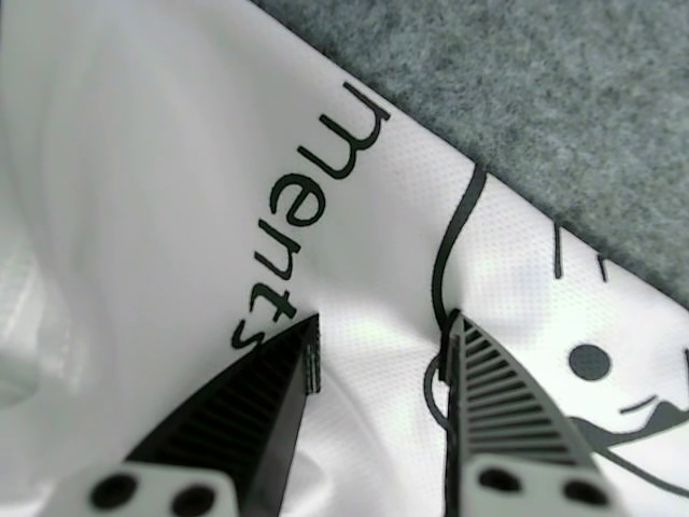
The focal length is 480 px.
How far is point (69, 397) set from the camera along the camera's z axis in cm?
13.6

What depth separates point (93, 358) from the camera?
0.13 meters

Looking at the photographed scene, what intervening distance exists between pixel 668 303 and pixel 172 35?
14.6 cm

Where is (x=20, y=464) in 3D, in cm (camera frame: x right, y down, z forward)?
(-9.1, 5.8, 13.6)

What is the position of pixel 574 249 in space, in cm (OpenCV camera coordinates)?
(5.7, -0.3, 12.1)

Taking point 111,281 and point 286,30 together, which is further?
point 111,281

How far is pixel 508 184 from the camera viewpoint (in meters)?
0.12

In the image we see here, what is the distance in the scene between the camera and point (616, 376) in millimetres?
147

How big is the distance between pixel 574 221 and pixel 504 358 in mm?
39

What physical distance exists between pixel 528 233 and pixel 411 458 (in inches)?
3.08

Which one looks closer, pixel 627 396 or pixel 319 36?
pixel 319 36

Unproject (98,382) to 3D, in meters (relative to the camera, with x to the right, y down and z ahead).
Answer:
(-0.068, 0.034, 0.136)

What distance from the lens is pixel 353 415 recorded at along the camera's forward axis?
0.480 feet

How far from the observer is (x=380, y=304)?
0.458ft

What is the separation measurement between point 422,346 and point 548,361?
0.04 meters

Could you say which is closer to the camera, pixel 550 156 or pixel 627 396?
pixel 550 156

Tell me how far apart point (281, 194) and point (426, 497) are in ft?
0.34

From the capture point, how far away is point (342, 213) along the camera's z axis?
13.2 cm

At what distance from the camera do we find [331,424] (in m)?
0.15

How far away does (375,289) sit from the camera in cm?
13.8

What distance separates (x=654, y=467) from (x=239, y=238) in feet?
0.48
